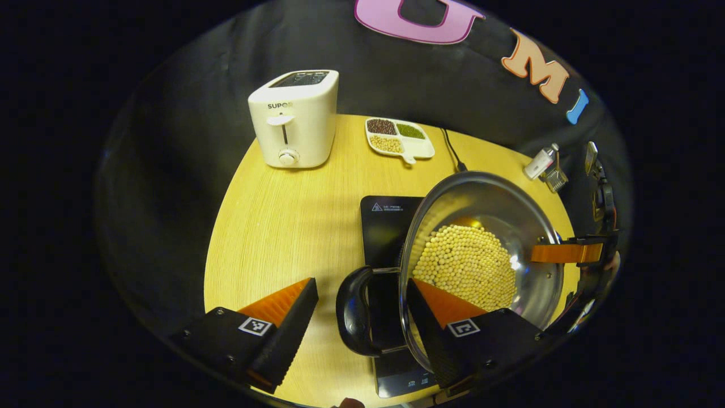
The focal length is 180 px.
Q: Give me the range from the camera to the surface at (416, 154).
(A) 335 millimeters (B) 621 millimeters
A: A
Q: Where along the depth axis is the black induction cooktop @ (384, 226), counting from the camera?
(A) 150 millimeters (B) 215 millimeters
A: B
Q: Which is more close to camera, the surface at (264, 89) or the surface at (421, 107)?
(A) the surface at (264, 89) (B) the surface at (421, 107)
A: A
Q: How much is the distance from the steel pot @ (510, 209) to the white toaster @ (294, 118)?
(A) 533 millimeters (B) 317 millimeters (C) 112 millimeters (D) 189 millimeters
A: B
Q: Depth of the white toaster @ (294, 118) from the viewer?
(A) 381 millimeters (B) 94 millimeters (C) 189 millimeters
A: C
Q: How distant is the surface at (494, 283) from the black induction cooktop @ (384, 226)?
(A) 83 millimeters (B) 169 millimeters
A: B
